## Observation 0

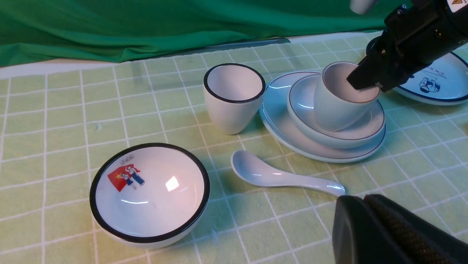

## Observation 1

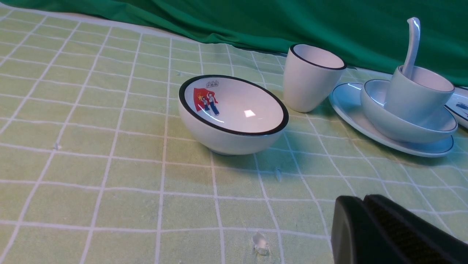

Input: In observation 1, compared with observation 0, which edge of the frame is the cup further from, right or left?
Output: Left.
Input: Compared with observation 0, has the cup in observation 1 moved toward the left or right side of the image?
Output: Right.
